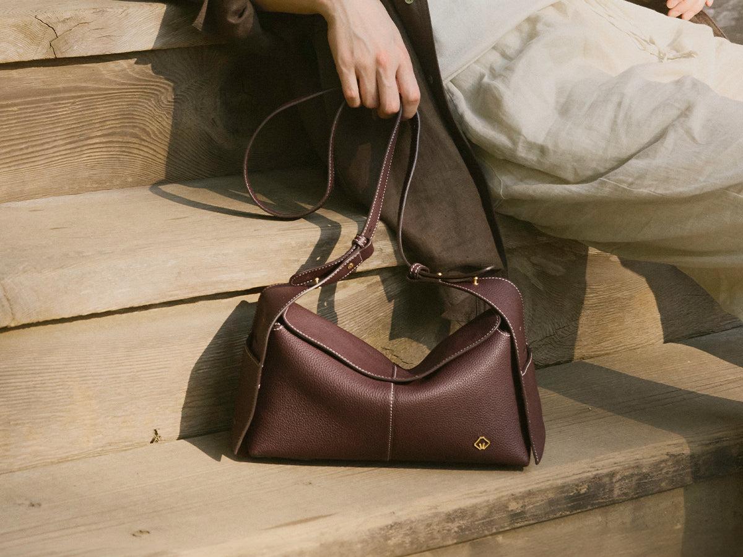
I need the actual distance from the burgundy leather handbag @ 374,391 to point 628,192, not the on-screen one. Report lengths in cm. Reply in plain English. Estimated: 31.4 cm.
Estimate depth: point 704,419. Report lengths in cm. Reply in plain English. I'd say 99.5 cm.
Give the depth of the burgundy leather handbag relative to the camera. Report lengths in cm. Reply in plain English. About 86.8 cm.
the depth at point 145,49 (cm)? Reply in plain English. Depth: 109.4 cm.
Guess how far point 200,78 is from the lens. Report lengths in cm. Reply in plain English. About 114.3 cm.
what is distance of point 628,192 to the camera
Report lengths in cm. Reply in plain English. That's 94.3 cm.
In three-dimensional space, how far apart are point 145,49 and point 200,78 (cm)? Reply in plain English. Around 7.6 cm.
